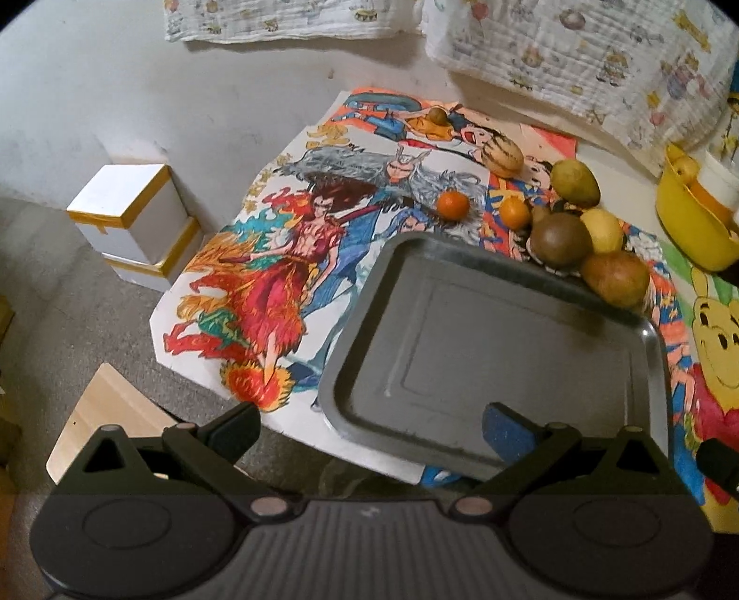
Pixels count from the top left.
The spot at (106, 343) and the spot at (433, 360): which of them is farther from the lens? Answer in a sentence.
Between the spot at (106, 343) and the spot at (433, 360), the greater distance from the camera belongs to the spot at (106, 343).
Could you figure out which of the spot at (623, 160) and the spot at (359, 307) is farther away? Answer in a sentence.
Comparing the spot at (623, 160) with the spot at (359, 307), the object at greater depth is the spot at (623, 160).
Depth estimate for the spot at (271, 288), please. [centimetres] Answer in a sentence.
The depth of the spot at (271, 288) is 30.0 cm.
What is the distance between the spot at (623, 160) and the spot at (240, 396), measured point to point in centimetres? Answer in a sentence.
The 3D distance between the spot at (623, 160) and the spot at (240, 396) comes to 63.2 cm.
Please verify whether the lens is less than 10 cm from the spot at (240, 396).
no
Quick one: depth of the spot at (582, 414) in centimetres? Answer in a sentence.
Measured from the camera, the spot at (582, 414) is 23.6 cm away.
